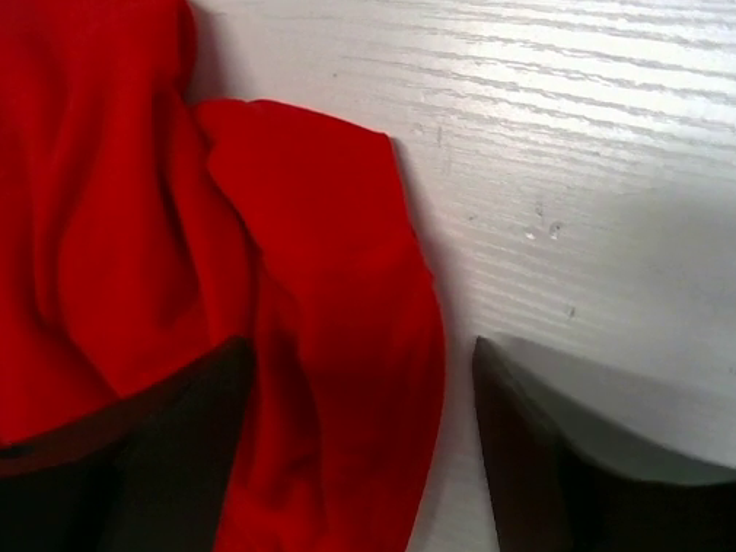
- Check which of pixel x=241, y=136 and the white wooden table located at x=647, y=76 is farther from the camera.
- Pixel x=241, y=136
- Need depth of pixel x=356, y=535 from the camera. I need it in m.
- 0.171 m
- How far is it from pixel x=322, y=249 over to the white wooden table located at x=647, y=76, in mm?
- 88 mm
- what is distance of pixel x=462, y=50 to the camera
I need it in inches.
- 6.0 in
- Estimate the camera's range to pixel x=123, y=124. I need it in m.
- 0.155 m
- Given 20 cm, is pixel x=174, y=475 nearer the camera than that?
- Yep
